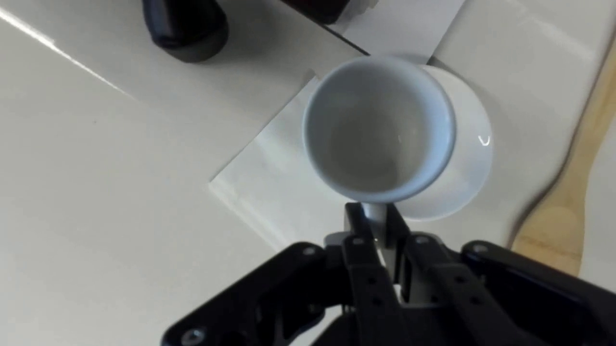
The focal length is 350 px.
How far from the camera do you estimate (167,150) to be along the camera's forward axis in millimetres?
263

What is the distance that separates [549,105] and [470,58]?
0.252 feet

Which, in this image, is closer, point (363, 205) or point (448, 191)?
point (363, 205)

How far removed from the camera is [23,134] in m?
0.25

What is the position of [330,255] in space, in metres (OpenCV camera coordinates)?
(0.007, 0.028, 0.124)

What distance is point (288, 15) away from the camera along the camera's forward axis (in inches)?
10.65

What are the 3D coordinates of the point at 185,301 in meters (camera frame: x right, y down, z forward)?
(-0.093, 0.094, 0.263)

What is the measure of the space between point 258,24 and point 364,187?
177 mm

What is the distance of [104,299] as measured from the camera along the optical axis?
0.846 feet

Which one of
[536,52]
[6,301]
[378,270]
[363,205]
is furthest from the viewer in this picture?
[536,52]

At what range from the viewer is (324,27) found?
0.27 meters

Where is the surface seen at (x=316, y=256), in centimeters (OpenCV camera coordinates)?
(0.2, 2.7, 11.5)

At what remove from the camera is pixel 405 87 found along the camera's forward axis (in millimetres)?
158

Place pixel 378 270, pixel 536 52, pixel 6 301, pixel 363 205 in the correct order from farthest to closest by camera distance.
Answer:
pixel 536 52 > pixel 6 301 > pixel 363 205 > pixel 378 270

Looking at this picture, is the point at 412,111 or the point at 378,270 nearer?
the point at 378,270

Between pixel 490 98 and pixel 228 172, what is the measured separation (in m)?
0.22

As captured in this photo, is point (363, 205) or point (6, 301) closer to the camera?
point (363, 205)

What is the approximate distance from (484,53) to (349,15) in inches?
4.48

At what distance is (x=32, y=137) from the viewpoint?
0.835 feet

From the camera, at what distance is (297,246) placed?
120mm

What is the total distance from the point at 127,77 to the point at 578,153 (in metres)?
0.36

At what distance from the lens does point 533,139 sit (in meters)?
0.29
